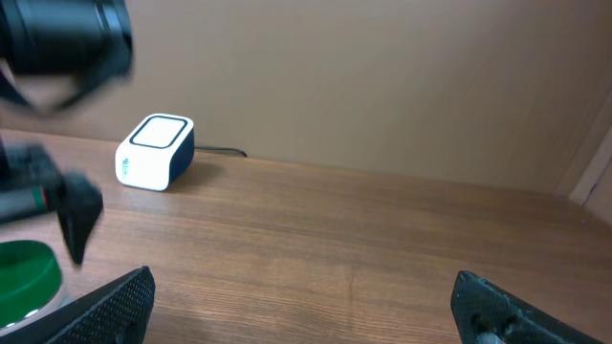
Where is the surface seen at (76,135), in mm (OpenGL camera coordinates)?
(-478, 75, -647)

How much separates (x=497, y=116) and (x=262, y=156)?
1.528 feet

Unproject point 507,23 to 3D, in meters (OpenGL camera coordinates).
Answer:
(0.344, 0.249, -0.518)

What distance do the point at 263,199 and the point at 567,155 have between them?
606mm

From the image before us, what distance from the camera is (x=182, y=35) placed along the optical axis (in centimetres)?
55.2

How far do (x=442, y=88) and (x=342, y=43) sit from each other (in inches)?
7.95

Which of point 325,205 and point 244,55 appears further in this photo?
point 244,55

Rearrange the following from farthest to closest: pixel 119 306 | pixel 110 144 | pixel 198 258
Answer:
pixel 110 144
pixel 198 258
pixel 119 306

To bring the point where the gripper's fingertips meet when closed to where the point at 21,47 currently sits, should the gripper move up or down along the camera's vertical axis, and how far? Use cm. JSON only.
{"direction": "up", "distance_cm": 9.4}

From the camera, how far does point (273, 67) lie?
0.569 metres

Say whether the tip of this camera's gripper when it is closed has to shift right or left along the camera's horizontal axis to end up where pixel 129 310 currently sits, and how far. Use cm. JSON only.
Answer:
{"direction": "left", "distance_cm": 4.6}

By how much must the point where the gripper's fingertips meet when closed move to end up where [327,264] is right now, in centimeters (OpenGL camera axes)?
(3.0, -7.9, -28.2)

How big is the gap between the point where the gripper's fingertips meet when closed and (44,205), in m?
0.179

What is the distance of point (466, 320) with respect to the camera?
87 mm

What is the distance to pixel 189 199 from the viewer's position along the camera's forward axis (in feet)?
1.564

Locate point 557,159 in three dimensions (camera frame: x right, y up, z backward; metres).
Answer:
(0.510, 0.024, -0.617)

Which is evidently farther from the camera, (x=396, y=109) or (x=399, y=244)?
(x=396, y=109)

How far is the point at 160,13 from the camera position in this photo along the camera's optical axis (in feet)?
1.764

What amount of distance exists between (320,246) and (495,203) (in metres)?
0.380

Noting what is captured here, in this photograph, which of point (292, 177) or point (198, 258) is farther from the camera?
point (292, 177)

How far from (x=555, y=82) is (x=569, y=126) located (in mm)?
98

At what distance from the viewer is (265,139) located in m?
0.633

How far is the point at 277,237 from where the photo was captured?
1.358 feet

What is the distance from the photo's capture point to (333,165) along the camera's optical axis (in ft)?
2.132

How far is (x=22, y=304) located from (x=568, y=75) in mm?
788

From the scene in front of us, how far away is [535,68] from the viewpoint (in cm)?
54.7

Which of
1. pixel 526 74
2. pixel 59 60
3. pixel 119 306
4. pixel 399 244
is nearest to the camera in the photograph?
pixel 119 306
